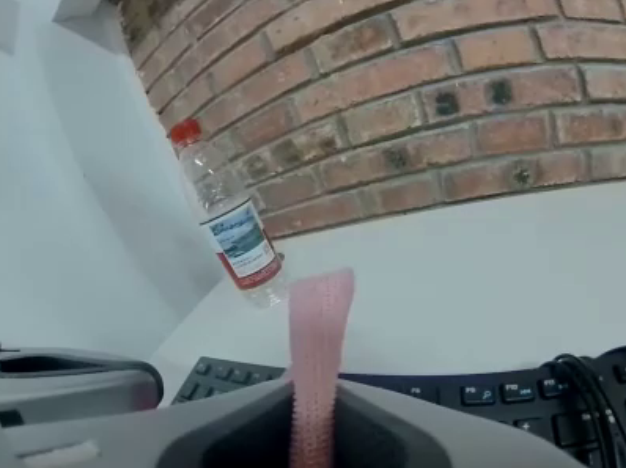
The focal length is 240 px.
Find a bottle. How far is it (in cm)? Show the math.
Position in the image: (217, 193)
Edges: (201, 226), (251, 201)
Size in pixels = √((251 - 201)² + (226 - 201)²) = 56 px
Actual size ≈ 5.8 cm
Depth = focal length · actual size / size in pixels = 240 · 5.8 / 56 = 24.9 cm
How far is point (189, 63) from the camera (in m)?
0.332
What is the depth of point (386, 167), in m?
0.340
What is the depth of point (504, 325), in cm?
14.6
